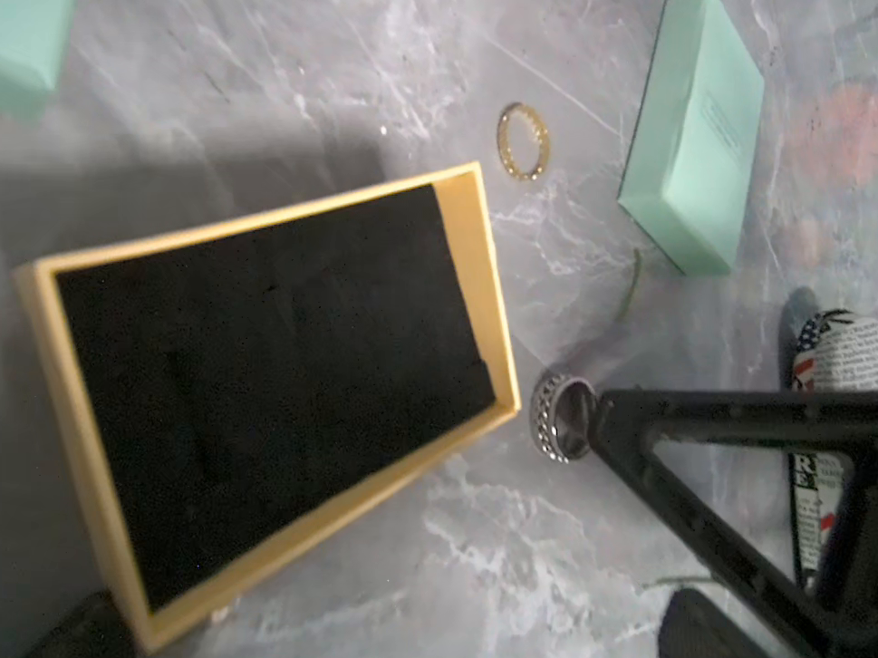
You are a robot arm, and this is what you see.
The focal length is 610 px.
<question>To centre the tan box at pixel x=161, y=621 in the shot, which way should the camera pan, left or right?</question>
<answer>left</answer>
<question>Should someone behind the camera, looking the same way, grab the smaller mint-green box at pixel x=693, y=145 with their right or left hand to avoid reaching across their body?</question>
<answer>right</answer>
